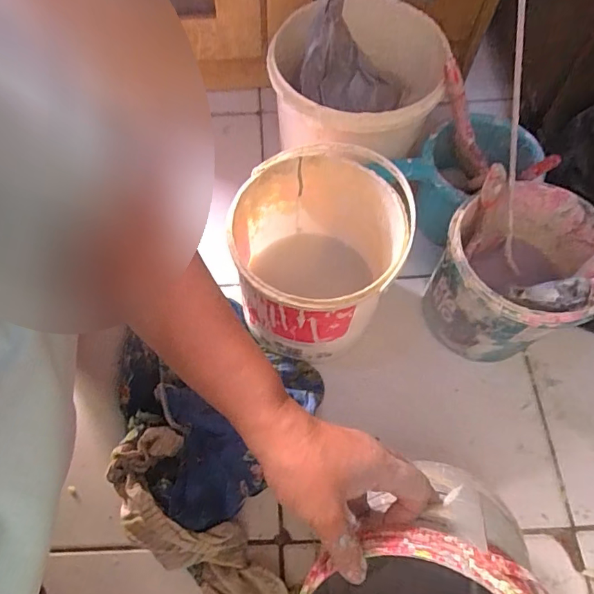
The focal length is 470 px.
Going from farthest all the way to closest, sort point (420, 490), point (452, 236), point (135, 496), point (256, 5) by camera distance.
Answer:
point (256, 5) > point (452, 236) > point (135, 496) > point (420, 490)

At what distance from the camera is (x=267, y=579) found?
1.525 feet

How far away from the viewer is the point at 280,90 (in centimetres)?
53.3

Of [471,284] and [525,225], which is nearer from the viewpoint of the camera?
[471,284]

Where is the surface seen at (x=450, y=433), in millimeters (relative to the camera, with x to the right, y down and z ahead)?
(181, 163, 572)

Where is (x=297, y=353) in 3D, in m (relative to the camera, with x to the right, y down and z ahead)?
(0.000, 0.068, 0.561)

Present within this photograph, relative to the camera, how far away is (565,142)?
1.799 feet

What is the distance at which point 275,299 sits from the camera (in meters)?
0.440

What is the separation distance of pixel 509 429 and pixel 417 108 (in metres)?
0.380

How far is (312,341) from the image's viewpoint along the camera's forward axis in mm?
522

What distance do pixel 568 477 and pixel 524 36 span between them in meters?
0.595

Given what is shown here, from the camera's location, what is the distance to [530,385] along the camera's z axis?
59.1 centimetres

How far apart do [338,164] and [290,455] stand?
0.325 metres

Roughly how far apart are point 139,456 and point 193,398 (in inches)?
3.19

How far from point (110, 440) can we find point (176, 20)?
555 millimetres

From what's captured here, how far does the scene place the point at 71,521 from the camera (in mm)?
502

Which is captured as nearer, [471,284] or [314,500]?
[314,500]

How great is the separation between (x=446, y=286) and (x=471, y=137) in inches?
6.99

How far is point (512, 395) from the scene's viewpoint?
0.586 m

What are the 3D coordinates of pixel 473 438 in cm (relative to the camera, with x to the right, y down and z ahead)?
(20.7, 16.7, 56.8)

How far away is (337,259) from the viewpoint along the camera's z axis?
633 millimetres

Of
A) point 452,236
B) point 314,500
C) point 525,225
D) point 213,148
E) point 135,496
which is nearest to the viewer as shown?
point 314,500

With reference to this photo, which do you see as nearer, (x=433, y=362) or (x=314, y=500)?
(x=314, y=500)
